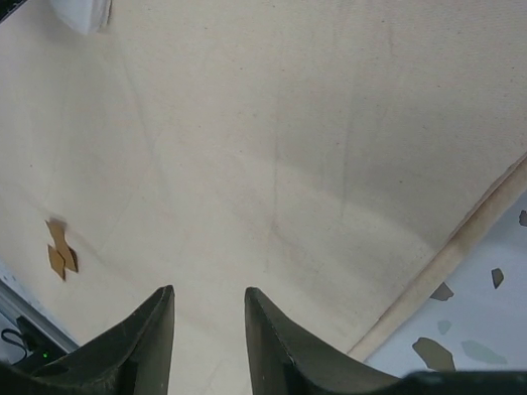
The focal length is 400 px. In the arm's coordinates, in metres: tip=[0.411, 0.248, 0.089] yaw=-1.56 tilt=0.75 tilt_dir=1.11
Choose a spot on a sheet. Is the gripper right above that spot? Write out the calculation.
Sheet: at (297, 149)
Spot straight below the gripper: (303, 223)
Gap right in the image ≈ -0.007 m
Gap up in the image ≈ 0.037 m
Image right, in the arm's axes = (cos(yaw), sin(yaw)) = (cos(-1.56), sin(-1.56)) = (0.011, -1.000)
Image up, in the arm's axes = (-sin(yaw), cos(yaw)) = (1.000, 0.011)
Move = gap right * image right + gap up * image up = -0.007 * (0.011, -1.000) + 0.037 * (1.000, 0.011) = (0.037, 0.007) m
New position = tip + move = (0.411, 0.248) + (0.037, 0.007) = (0.448, 0.255) m
Length of the move = sqrt(0.037^2 + 0.007^2) = 0.038 m
Lined up (within 0.02 m)? 0.038 >= 0.02, so no
